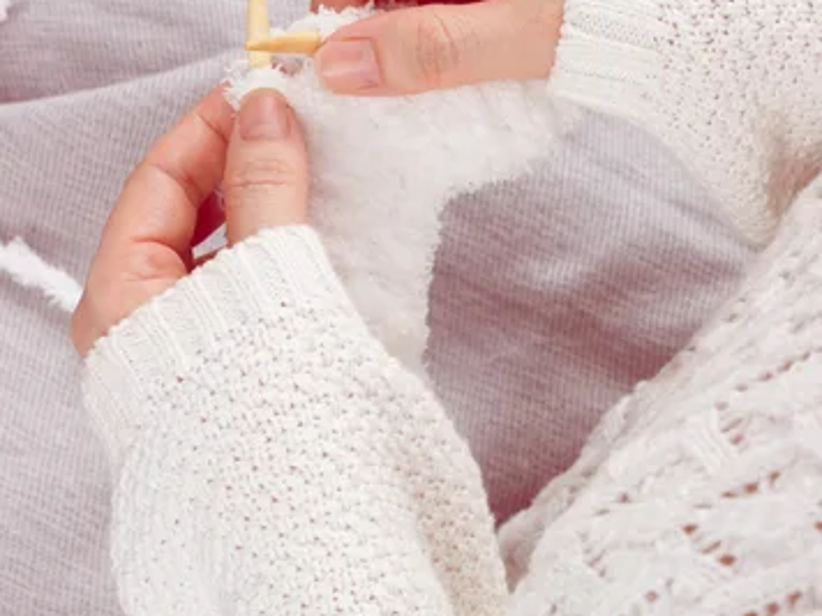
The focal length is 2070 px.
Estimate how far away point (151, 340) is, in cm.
52.4
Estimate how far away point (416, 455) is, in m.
0.532
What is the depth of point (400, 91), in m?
0.542
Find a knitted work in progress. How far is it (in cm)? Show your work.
Position in the image: (407, 178)
Edges: (342, 280), (472, 86)
Apparent size = sqrt((472 - 342)^2 + (280 - 86)^2) = 234 px
Actual size: about 6.3 cm
Distance from the camera = focal length * actual size / apparent size = 2070 * 6.3 / 234 = 55.7 cm
